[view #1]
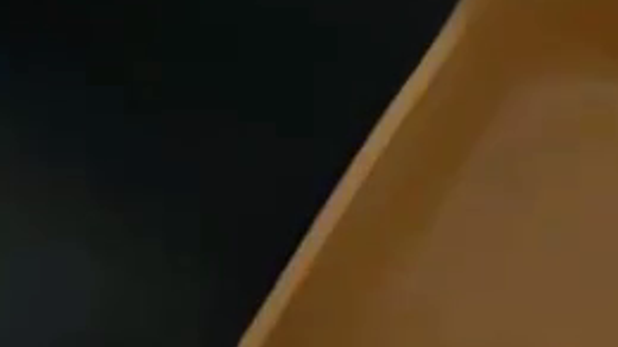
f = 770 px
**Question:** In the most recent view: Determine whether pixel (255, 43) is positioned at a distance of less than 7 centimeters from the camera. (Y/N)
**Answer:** N

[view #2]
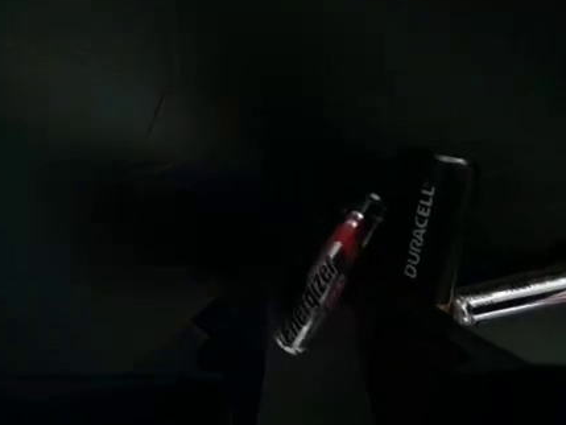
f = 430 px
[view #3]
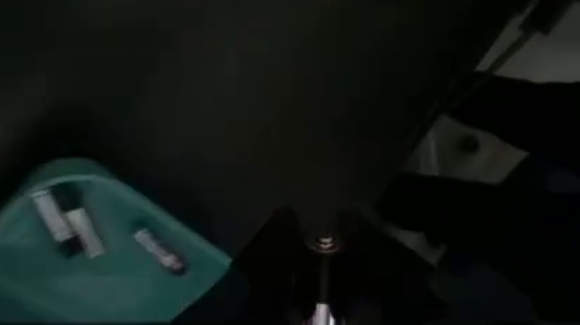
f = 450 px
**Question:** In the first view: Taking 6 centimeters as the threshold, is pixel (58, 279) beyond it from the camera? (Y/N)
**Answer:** Y

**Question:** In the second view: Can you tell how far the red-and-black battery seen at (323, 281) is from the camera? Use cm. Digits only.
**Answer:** 10.3

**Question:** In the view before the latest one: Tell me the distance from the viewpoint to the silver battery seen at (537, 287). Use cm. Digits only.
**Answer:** 10.7

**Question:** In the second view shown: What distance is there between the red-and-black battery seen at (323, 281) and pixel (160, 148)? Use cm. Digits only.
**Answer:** 5.1

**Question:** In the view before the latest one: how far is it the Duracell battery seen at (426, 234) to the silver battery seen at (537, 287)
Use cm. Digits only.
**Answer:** 3.1

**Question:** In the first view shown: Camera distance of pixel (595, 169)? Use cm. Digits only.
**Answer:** 13.5

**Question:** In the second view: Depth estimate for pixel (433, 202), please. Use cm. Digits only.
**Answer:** 10.0

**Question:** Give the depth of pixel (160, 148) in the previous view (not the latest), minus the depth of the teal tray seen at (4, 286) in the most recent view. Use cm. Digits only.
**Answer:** -11.7

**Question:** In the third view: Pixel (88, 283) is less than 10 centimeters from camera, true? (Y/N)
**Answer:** N

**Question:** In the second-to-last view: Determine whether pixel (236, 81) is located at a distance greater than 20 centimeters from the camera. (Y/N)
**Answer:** N

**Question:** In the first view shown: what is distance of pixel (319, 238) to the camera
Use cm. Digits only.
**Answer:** 10.0

